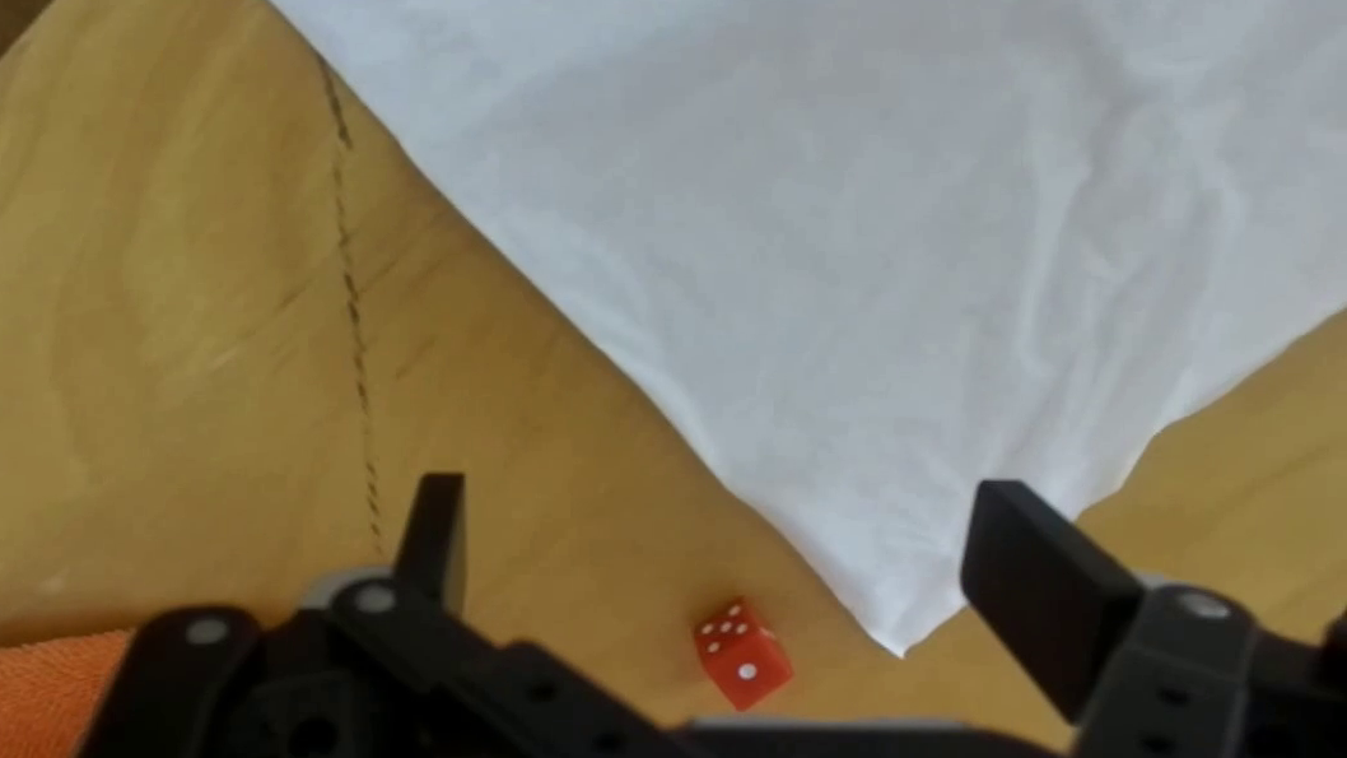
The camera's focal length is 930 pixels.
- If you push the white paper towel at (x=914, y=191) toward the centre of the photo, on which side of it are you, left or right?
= right
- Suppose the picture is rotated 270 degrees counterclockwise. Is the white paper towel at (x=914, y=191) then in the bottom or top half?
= bottom
